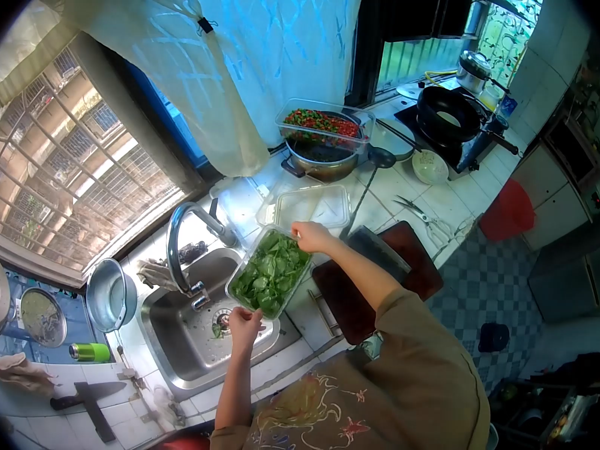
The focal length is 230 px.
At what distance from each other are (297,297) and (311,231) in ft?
0.740

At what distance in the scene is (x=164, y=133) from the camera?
1.769 feet

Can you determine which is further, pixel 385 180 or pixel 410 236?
pixel 385 180

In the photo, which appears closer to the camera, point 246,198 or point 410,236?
point 410,236

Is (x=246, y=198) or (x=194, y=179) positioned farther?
(x=246, y=198)

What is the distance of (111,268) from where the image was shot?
724 millimetres

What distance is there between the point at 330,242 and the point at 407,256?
0.957ft

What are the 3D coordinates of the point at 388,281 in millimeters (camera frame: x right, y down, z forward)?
(168, 107, 408)

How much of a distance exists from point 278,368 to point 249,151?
0.611 meters

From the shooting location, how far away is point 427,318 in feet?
0.961

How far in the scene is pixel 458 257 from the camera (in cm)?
132.0

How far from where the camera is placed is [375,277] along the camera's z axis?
422 millimetres

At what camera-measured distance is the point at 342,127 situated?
0.668 metres

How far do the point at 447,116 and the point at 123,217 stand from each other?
117.5 cm

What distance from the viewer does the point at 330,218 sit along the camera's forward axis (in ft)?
2.349

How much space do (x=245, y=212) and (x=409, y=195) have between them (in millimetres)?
565

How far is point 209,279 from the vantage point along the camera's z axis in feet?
2.419

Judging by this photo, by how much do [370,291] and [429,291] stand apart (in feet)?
0.889

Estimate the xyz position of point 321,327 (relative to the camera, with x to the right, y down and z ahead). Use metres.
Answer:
(0.059, 0.281, 0.593)

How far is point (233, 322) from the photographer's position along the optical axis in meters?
0.452

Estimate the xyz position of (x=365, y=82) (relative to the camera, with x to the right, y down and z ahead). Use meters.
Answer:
(0.267, -0.589, 0.793)
